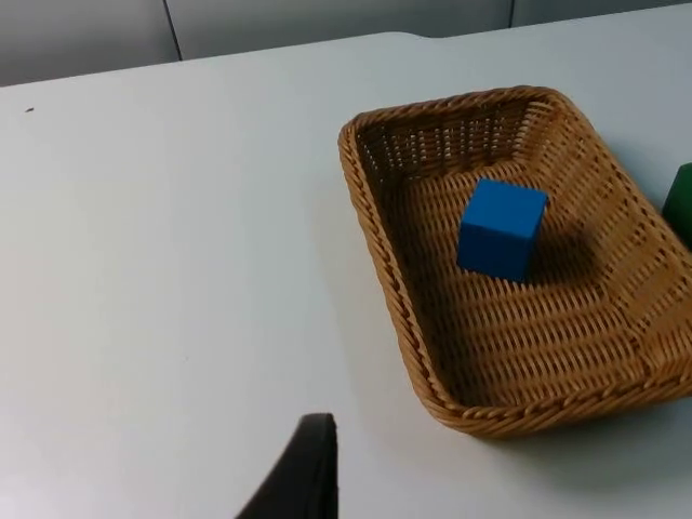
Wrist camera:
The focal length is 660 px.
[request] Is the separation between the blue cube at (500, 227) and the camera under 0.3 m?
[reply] no
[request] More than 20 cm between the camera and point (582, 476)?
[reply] yes
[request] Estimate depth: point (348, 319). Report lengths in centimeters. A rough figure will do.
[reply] 50 cm
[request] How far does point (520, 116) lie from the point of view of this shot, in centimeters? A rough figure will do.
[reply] 58 cm
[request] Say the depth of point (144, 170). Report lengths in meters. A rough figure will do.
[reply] 0.64 m
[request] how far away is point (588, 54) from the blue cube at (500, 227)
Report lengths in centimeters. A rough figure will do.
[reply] 36 cm
